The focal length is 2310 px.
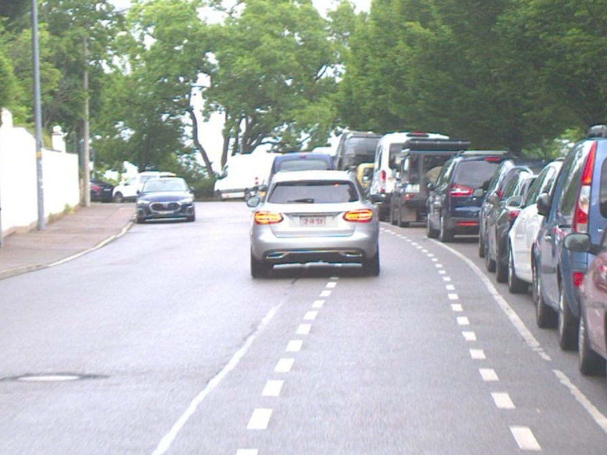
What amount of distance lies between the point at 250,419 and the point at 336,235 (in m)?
16.8

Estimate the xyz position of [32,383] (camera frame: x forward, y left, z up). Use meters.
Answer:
(16.34, 1.92, -1.11)

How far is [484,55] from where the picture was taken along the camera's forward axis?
192 ft

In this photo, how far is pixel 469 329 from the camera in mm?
21679

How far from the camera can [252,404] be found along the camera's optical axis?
14.7 metres

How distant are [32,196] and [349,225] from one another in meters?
27.8

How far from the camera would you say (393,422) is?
45.0ft

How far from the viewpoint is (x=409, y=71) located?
6691 cm

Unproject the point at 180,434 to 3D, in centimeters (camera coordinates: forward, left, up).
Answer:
(1300, 69, -116)

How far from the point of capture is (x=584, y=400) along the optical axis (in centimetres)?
1523

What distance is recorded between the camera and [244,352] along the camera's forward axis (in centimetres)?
1894

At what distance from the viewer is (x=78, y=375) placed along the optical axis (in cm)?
1695

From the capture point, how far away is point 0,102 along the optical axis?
50.3m

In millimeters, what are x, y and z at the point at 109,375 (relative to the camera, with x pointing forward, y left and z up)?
(16964, 1426, -1082)

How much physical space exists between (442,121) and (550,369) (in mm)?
50064
